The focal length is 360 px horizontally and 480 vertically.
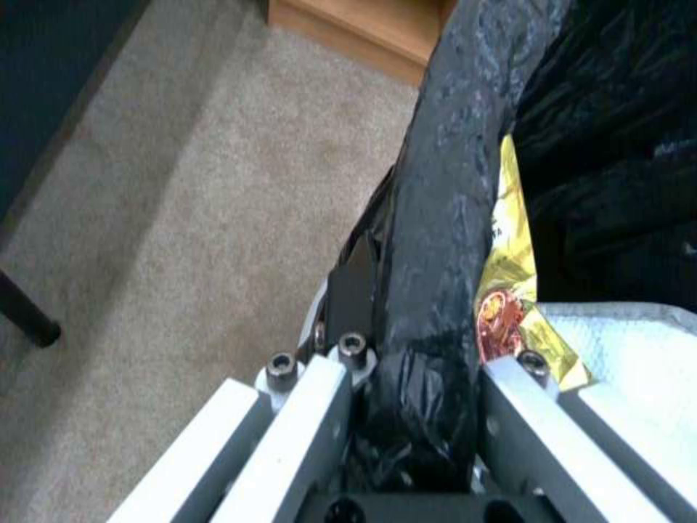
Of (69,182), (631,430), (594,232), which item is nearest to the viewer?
(631,430)

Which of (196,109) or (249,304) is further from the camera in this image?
(196,109)

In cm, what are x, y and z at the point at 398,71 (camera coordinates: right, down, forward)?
(11.8, -33.5, 83.7)

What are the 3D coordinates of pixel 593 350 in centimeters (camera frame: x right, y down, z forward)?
(15.1, 4.2, 21.7)

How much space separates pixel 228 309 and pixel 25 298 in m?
0.235

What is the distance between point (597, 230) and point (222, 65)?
706 millimetres

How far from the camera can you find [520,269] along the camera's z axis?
0.482 feet

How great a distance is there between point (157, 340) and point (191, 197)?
0.619 ft

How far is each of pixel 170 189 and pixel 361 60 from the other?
0.486m

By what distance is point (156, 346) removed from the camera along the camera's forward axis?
49.7 cm

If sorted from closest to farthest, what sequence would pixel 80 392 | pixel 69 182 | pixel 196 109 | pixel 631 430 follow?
pixel 631 430, pixel 80 392, pixel 69 182, pixel 196 109

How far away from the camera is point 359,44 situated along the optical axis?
31.79 inches

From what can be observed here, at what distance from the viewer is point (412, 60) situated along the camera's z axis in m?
0.811

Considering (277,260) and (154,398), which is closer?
(154,398)

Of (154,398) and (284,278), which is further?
(284,278)

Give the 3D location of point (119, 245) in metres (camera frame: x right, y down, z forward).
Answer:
(-0.347, -0.016, 0.533)

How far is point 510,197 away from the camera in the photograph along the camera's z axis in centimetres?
14.0

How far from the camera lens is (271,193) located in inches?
25.14

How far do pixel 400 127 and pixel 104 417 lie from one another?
0.663 meters

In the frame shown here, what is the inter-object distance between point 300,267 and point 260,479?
544mm

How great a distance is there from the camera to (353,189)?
69.2 cm

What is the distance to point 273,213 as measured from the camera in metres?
0.625

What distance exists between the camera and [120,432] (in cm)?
45.0
